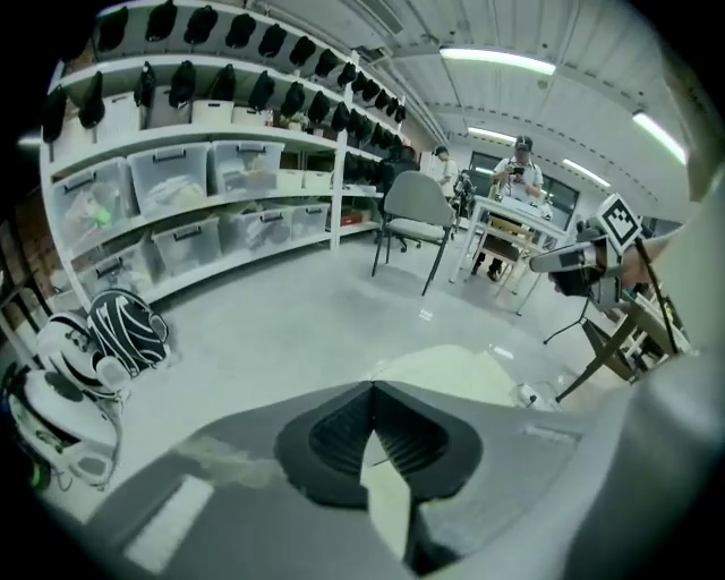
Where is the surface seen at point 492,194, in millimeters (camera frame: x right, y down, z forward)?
(1025, -805, 1085)

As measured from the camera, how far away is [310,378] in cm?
61.1

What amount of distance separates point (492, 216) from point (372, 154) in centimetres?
143.8

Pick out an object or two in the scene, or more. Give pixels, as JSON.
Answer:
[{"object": "pale lid", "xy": [453, 368]}]

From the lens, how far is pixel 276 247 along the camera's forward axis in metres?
1.163

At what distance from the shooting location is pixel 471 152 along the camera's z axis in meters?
3.158

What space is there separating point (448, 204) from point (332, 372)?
1.048 metres

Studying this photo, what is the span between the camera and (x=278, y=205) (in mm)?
1143

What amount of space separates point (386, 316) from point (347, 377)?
0.435m

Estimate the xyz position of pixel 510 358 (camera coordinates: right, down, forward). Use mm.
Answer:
(846, 380, 789)

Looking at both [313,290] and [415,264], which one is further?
[415,264]

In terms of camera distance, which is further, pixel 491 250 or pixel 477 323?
pixel 491 250

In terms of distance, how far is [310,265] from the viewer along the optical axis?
4.409ft

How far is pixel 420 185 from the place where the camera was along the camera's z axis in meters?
0.807

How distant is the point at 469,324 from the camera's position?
1.002m

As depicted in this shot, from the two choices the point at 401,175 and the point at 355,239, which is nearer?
the point at 401,175

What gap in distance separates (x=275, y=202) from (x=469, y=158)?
4762 mm

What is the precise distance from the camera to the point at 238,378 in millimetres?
541
